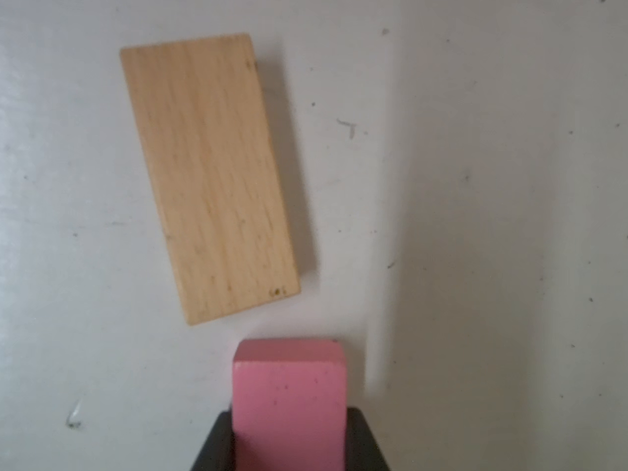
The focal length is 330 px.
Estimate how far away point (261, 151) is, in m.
0.08
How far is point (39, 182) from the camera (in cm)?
8.2
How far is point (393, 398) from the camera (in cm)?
11.5
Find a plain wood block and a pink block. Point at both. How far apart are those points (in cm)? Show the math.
Plain wood block: pixel (209, 178), depth ≈ 8.0 cm
Pink block: pixel (288, 390), depth ≈ 8.3 cm
Difference across the image ≈ 5.2 cm
Depth difference = 8.3 − 8.0 = 0.3 cm
Distance = √(difference across the image² + depth difference²) = √(5.2² + 0.3²) = 5.2 cm
